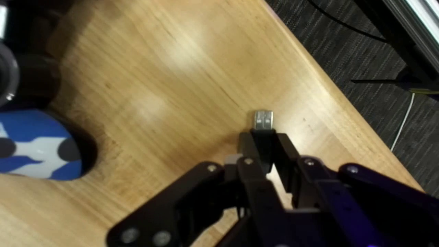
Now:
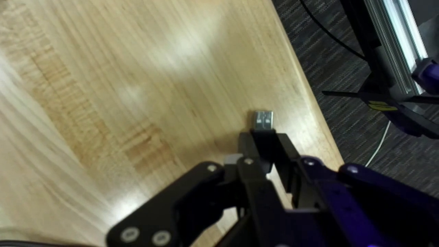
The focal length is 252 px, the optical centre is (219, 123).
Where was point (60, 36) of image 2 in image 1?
[163, 171]
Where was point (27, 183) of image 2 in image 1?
out of view
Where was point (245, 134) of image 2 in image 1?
on the gripper
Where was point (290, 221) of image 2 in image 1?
on the gripper
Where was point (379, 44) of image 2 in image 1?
[413, 43]
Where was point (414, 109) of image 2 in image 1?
out of view
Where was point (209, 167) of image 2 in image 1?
on the gripper
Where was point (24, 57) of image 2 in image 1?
[139, 196]
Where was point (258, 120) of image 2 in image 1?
moved
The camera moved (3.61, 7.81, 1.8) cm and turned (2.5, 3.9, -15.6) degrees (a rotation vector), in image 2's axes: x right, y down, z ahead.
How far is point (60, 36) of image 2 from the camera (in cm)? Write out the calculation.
Same point in image 1: (163, 171)
Lens distortion: small
Corrected for the turn = (163, 171) rotated by (-2.5, -3.9, 15.6) degrees = (132, 164)
Disparity in y = 164 − 36 = 128 px
Pixels from centre = 164 − 123 = 41 px
Depth = (focal length × move down − pixels from centre × move ahead) / disparity = (252 × 7.81 − 41 × 1.8) / 128 = (1968.12 − 73.8) / 128 = 1894.32 / 128 = 14.8 cm
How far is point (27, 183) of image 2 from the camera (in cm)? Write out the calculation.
Same point in image 1: out of view, so can't triangulate
Estimated depth ≈ 15.8 cm
